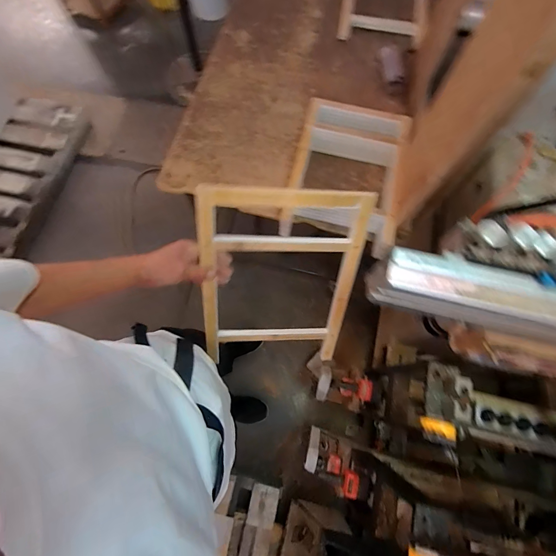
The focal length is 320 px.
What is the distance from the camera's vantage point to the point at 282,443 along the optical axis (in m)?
1.353

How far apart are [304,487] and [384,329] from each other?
0.728 meters

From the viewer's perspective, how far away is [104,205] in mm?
1617

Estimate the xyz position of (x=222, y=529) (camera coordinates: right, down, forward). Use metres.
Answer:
(-0.201, 0.911, 1.155)

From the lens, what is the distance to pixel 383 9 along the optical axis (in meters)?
1.193

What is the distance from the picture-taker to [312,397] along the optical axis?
1390 mm

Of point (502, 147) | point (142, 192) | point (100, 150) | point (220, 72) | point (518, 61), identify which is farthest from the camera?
point (100, 150)

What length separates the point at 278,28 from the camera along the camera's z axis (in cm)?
119.1

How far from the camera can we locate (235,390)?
4.610 ft

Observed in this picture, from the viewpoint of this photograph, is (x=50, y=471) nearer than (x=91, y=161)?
Yes

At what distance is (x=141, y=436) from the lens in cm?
27.5

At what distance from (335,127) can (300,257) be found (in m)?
0.607

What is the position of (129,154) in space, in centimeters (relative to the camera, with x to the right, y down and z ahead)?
(-91.7, -76.0, 196.9)

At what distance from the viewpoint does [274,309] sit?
4.919 ft

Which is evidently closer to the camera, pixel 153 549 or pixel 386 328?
pixel 153 549

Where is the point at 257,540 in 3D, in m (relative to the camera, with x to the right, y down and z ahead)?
(-0.073, 0.943, 1.147)

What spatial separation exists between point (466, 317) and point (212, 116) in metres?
0.993

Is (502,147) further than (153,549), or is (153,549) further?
(502,147)

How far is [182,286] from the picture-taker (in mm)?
1634

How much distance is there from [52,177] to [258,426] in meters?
1.782

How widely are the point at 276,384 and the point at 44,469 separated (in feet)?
4.250

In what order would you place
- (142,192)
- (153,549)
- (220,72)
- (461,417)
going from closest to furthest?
1. (153,549)
2. (461,417)
3. (220,72)
4. (142,192)

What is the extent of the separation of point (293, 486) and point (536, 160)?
137.6cm
